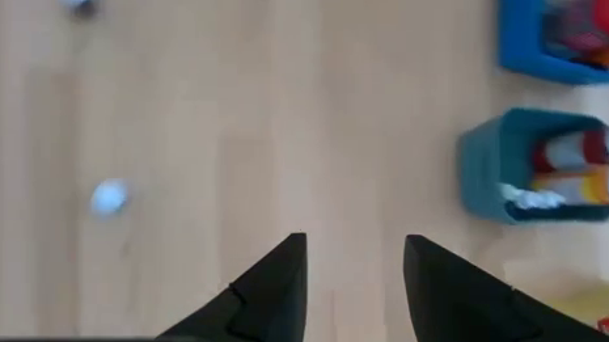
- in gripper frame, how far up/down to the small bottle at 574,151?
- down by 6.0 centimetres
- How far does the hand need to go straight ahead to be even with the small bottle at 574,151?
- 29.5 centimetres
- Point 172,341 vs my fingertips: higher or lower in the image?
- lower
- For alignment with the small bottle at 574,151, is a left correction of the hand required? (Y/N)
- N
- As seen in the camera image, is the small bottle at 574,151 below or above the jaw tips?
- above
